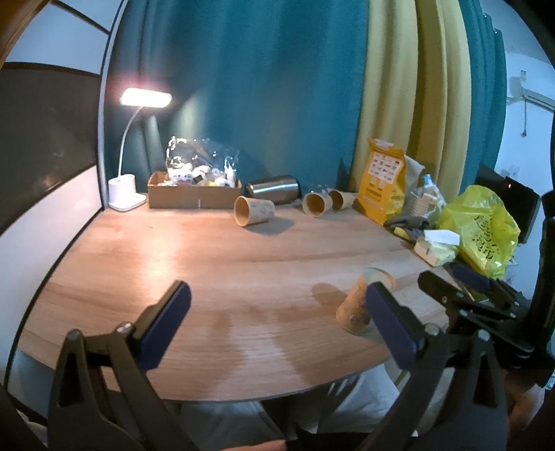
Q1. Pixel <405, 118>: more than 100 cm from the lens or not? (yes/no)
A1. No.

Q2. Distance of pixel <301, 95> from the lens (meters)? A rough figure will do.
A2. Approx. 0.57 m.

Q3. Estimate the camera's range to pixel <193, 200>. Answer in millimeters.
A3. Approx. 527 mm.

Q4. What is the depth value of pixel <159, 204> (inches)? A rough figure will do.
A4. Approx. 20 in.

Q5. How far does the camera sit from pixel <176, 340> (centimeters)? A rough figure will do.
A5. Approx. 21 cm.

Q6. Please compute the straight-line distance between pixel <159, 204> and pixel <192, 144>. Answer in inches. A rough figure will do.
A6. Approx. 7 in.

